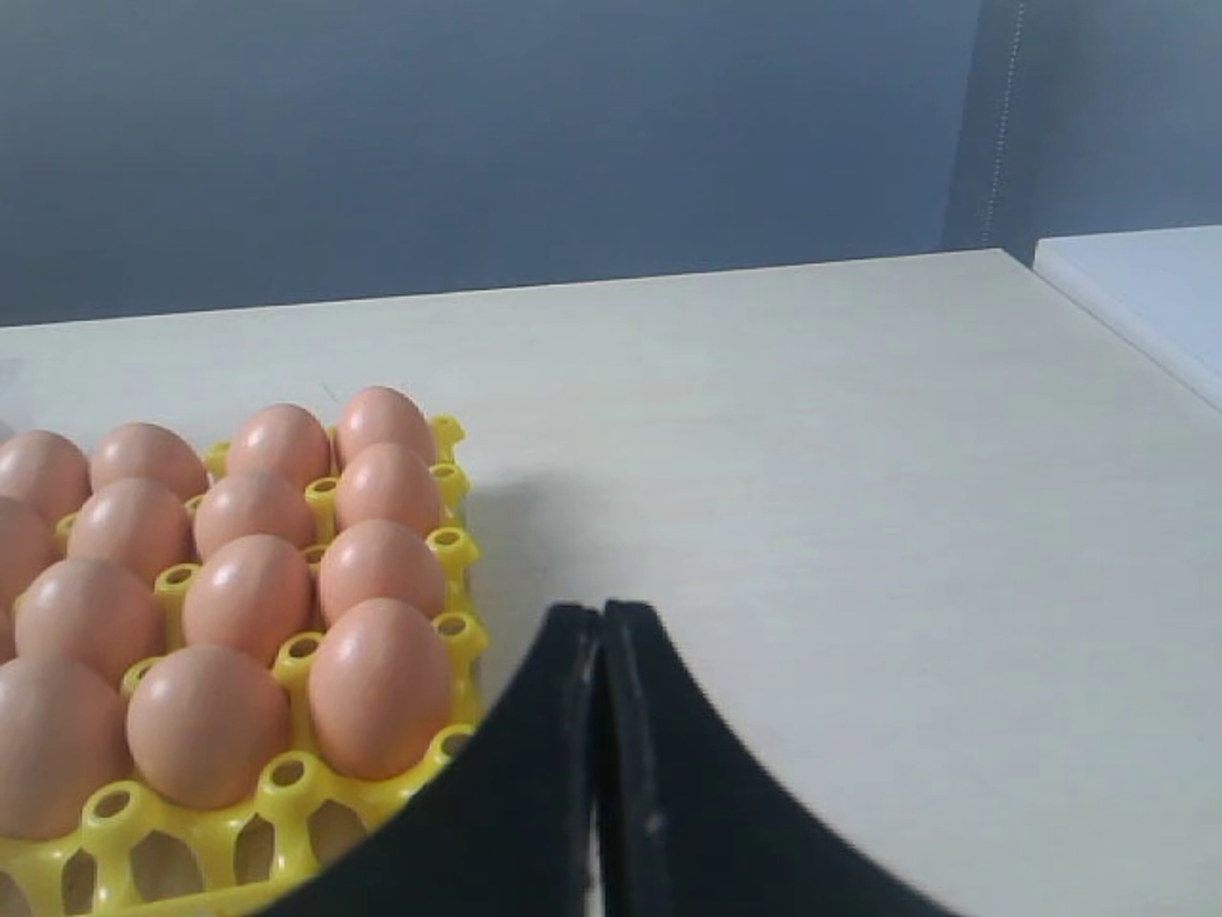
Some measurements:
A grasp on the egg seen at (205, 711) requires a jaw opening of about 4.3 centimeters.
